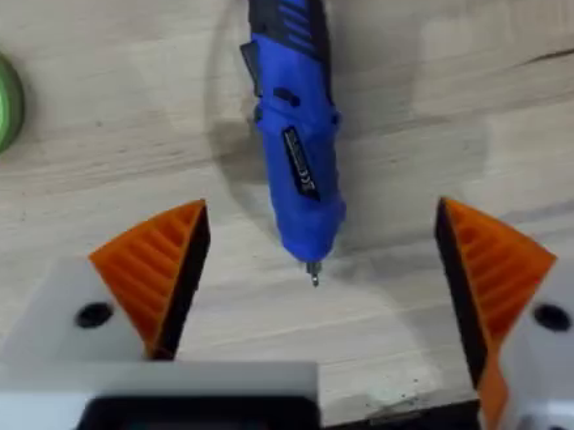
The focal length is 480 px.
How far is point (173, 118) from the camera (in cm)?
33.2
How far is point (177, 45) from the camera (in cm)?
32.0
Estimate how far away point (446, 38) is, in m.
0.325
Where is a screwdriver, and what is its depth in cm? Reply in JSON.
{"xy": [285, 51], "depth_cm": 28.7}
